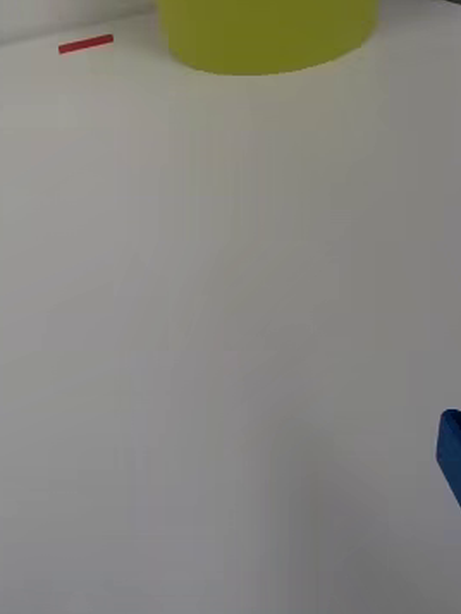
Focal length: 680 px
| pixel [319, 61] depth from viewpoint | 453 millimetres |
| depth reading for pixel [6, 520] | 237 millimetres |
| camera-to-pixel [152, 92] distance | 457 millimetres |
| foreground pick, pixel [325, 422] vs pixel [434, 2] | Pixel [325, 422] |
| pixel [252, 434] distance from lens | 249 millimetres |
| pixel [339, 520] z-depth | 223 millimetres |
